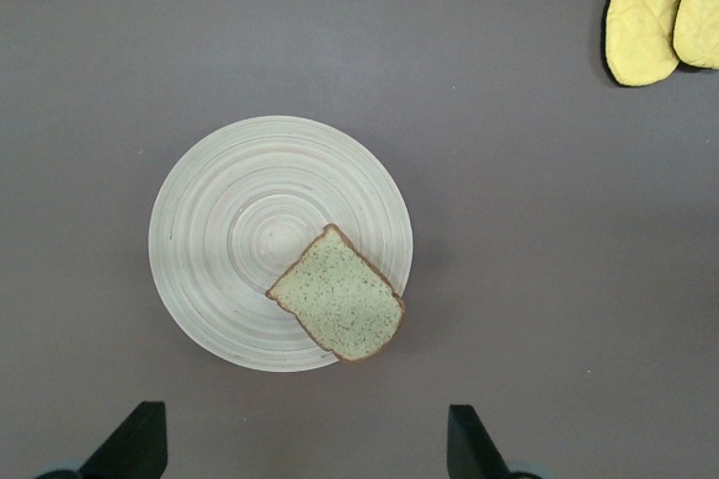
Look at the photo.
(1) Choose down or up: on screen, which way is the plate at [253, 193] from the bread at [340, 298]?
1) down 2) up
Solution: 2)
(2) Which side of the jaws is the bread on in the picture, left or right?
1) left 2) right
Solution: 2)
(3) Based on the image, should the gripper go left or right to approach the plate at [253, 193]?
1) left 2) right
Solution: 1)
